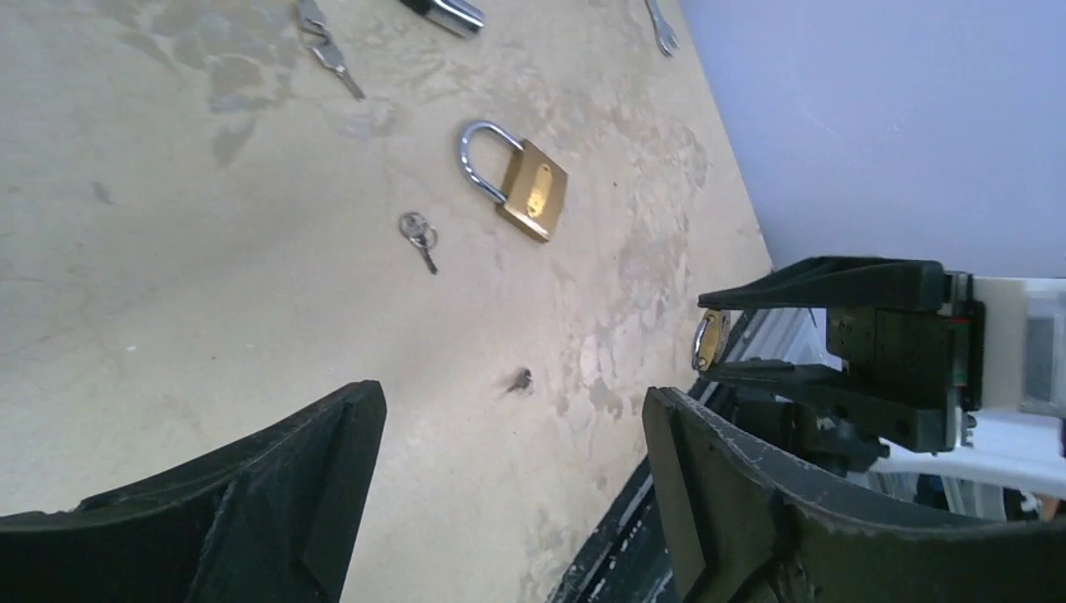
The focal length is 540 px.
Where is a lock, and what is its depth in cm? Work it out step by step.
Pixel: (527, 200)
Edges: (461, 135), (560, 214)
Apparent size = sqrt((560 - 461)^2 + (214 - 135)^2) = 127 px
Physical size ≈ 9.9 cm
Distance = focal length * physical size / apparent size = 540 * 9.9 / 127 = 42.1 cm
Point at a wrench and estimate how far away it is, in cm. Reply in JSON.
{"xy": [664, 32], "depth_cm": 60.9}
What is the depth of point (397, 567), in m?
0.329
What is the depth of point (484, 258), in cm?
40.1
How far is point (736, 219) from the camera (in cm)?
69.1
